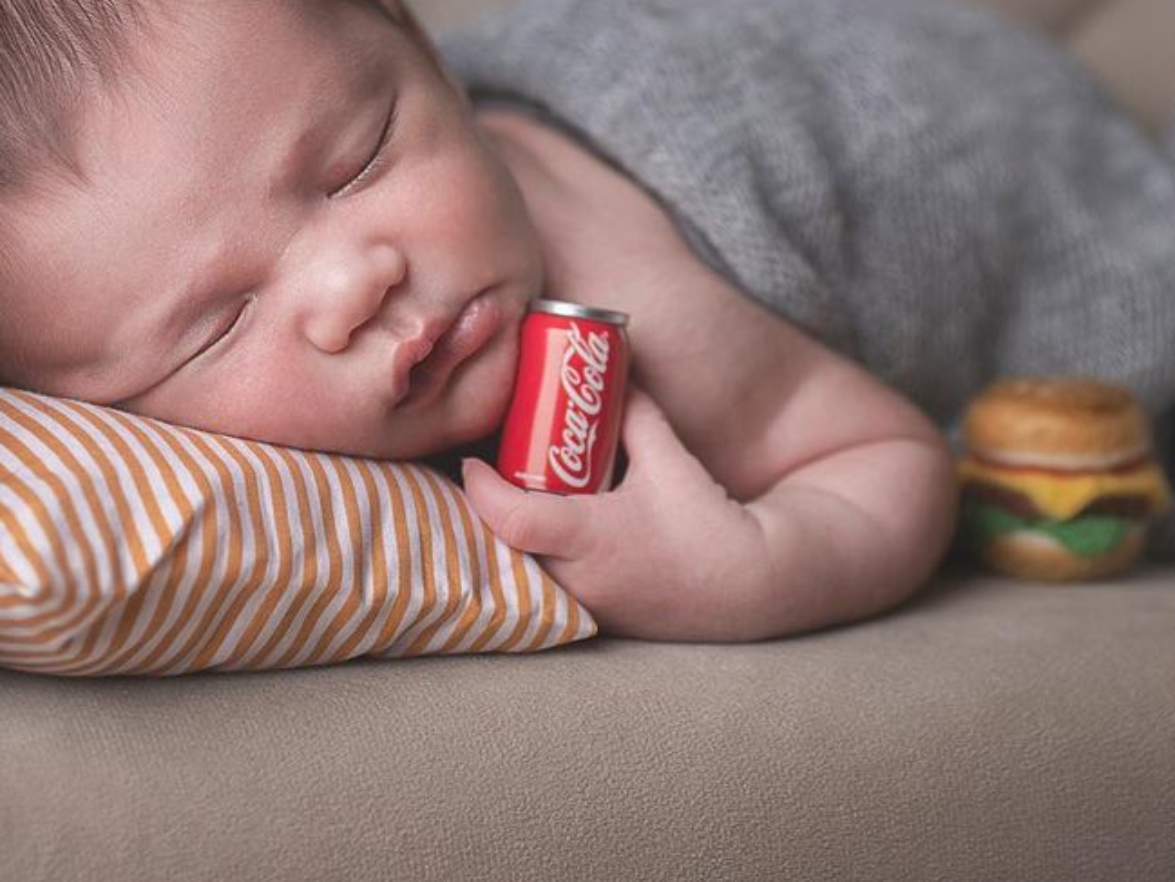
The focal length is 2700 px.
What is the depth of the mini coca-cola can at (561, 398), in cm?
47.7
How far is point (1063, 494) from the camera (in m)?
0.533
